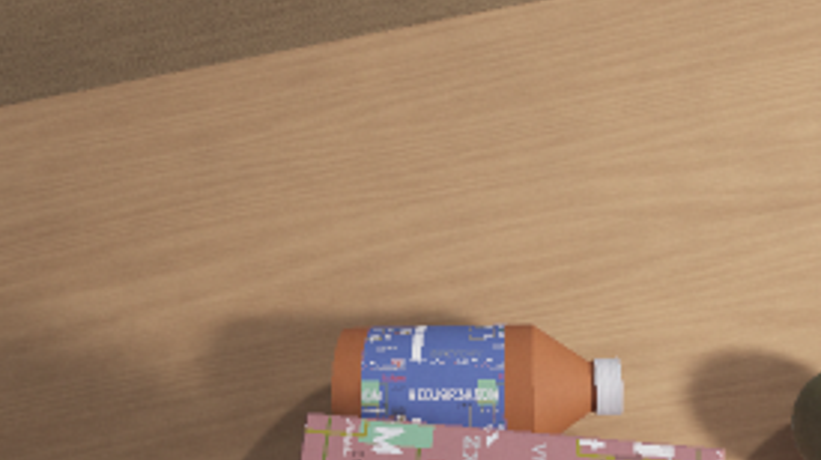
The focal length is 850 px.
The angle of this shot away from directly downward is 23°.
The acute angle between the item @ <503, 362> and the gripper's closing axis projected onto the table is 2°.
